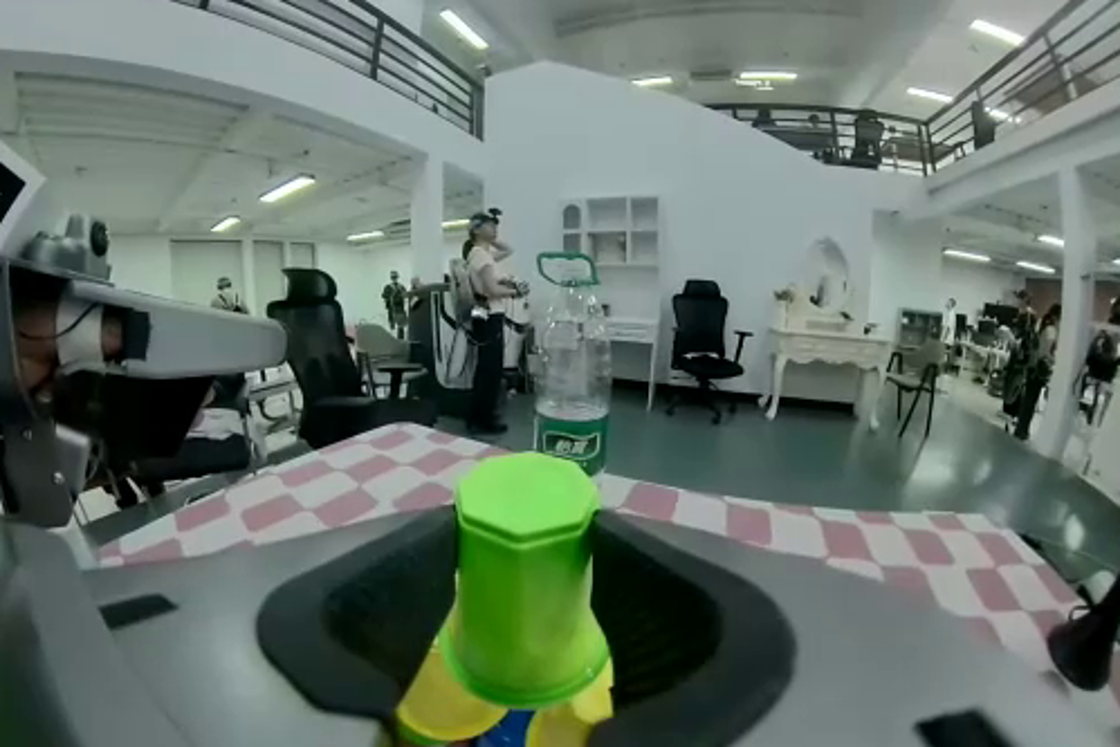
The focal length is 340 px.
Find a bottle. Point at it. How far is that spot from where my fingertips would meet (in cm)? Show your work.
Where the fingertips would meet: at (505, 508), depth ≈ 10.7 cm
Bottle: at (571, 373), depth ≈ 35.2 cm
Ahead = object depth − fingertip depth = 35.2 − 10.7 = 24.5 cm
Right of the fingertips ≈ 5.4 cm
Down from the fingertips ≈ -2.7 cm
Distance = √(ahead² + right² + down²) = √(24.5² + 5.4² + (-2.7)²) = 25.2 cm
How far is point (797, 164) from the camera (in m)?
2.337
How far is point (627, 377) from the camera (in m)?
3.375
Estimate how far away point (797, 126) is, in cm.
338.1
